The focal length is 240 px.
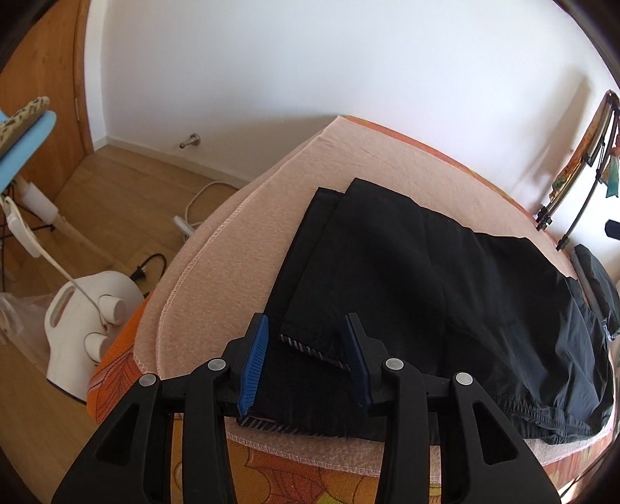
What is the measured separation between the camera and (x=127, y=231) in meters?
0.567

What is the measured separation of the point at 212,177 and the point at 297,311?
2.519 feet

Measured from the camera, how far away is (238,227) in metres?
0.166

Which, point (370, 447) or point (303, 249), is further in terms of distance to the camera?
point (303, 249)

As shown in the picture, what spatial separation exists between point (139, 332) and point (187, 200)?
66.8 cm

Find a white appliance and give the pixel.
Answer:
[89, 322]

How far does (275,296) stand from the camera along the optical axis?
5.23 inches

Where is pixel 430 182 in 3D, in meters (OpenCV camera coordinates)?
(0.180, -0.107, 0.295)

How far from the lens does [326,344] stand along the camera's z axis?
11.2cm

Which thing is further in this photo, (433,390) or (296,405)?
(296,405)

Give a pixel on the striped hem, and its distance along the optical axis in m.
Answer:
[310,351], 0.111 m

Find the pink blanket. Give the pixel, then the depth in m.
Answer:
(217, 271), 0.138 m

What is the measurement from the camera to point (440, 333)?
12.5 cm

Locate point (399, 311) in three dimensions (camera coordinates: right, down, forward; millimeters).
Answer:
(57, 33, 133)

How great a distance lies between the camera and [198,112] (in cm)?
60.4

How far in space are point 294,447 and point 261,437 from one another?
0.016 meters

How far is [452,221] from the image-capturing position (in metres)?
0.210

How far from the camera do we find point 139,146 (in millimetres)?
781

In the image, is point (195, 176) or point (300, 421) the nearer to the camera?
point (300, 421)

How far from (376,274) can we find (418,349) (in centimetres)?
5.5
